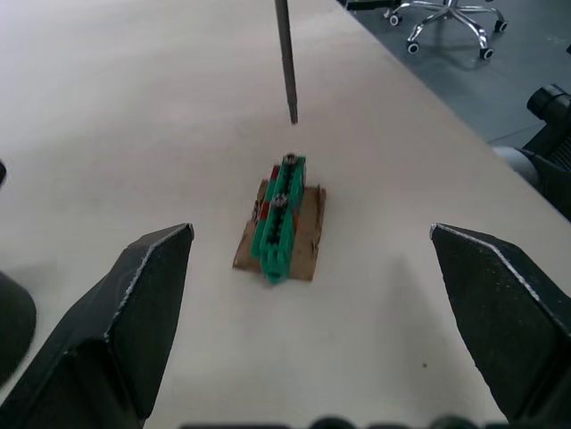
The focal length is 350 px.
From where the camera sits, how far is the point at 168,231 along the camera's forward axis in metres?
0.091

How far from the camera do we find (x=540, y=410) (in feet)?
0.200

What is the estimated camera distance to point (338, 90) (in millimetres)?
182

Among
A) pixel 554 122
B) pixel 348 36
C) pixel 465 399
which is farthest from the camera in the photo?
pixel 554 122

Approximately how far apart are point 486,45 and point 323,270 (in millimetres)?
1752

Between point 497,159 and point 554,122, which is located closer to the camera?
point 497,159

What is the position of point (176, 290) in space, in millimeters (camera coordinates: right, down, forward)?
(-28, 20, 91)

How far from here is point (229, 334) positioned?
105 millimetres

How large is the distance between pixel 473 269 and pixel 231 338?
0.068m

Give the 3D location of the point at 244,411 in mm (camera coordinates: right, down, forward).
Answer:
(-11, 52, 91)

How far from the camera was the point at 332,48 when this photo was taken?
0.213 meters

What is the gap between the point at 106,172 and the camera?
153 millimetres

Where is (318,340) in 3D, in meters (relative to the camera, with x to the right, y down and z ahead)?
(0.010, 0.037, 0.103)

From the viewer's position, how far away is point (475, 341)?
0.078 meters

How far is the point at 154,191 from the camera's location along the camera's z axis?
0.144m

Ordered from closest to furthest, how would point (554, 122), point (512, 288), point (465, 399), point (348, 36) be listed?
point (512, 288) < point (465, 399) < point (348, 36) < point (554, 122)

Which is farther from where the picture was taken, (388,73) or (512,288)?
(388,73)

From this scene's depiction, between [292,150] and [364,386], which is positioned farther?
[292,150]

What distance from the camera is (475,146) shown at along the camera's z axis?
149 millimetres

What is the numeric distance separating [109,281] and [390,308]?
0.078 m

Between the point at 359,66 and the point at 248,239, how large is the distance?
0.129 metres

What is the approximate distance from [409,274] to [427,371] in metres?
0.029

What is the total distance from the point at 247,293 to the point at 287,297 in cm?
1.3
